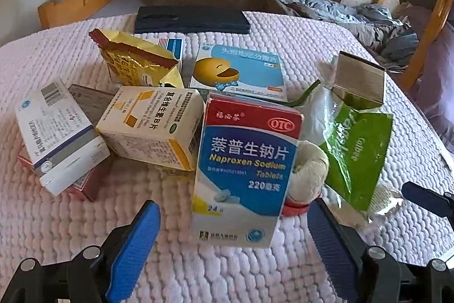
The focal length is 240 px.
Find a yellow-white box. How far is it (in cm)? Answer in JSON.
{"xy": [155, 126], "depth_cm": 12.5}
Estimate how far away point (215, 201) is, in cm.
11.2
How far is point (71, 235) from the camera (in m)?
0.127
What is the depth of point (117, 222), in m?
0.140
